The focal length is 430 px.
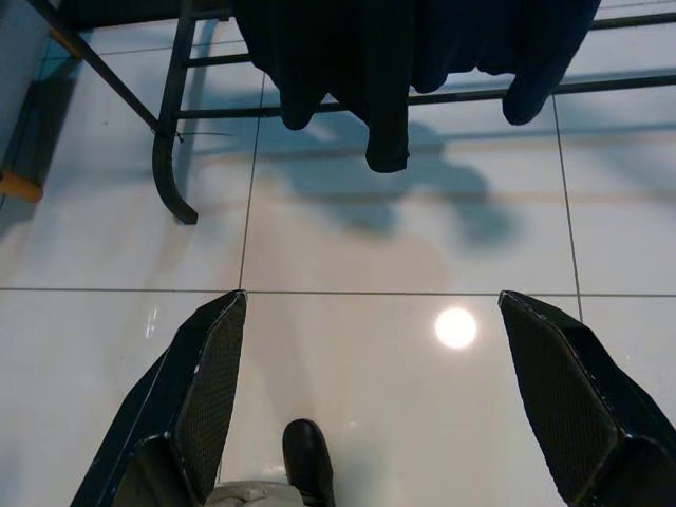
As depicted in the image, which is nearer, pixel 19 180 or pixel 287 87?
pixel 287 87

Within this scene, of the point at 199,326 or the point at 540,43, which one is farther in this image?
the point at 540,43

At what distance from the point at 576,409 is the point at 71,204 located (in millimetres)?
1043

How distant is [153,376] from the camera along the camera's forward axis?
7.8 centimetres

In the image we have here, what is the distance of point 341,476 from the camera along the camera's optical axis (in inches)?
25.85

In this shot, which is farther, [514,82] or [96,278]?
[96,278]

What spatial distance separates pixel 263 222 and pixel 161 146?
0.223 meters

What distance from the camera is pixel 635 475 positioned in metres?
0.067

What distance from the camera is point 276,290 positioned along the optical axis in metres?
0.779

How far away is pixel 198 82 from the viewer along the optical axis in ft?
3.161

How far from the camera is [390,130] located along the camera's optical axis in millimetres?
483

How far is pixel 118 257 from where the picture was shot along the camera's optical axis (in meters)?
0.855

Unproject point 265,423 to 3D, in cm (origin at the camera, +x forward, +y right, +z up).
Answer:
(70.0, -11.7, -28.3)

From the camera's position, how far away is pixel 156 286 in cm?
82.1

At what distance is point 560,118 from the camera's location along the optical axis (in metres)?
0.793

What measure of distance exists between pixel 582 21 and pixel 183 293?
72.1cm

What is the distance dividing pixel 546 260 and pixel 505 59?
359 mm

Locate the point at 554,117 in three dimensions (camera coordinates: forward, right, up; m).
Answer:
(0.797, 0.403, 0.245)

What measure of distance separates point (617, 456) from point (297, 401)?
0.681m

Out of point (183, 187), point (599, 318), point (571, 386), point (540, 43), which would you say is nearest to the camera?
point (571, 386)

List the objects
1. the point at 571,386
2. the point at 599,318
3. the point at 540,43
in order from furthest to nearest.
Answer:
the point at 599,318 > the point at 540,43 > the point at 571,386

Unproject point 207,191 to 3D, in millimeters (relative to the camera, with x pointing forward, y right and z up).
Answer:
(870, -262, 116)

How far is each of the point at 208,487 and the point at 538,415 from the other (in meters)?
0.069
